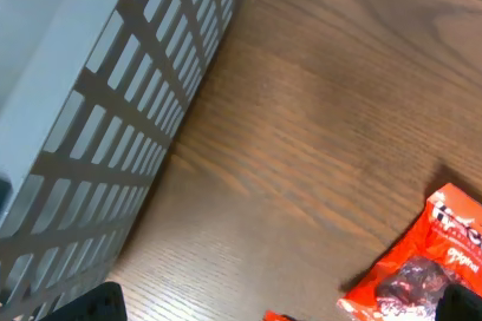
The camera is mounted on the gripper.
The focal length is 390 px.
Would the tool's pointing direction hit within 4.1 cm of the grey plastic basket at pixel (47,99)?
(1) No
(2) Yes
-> 1
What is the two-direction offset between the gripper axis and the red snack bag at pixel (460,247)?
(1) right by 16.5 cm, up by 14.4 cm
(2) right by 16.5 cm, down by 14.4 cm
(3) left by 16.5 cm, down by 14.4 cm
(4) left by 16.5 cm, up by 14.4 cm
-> 2
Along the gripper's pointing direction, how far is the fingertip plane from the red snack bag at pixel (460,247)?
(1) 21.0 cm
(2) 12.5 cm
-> 1
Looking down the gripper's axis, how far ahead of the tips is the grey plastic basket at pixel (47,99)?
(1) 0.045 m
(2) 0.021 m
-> 1
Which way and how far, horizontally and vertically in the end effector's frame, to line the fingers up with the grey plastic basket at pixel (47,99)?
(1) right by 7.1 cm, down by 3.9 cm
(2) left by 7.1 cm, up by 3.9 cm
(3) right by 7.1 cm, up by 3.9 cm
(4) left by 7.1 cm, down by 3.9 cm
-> 2
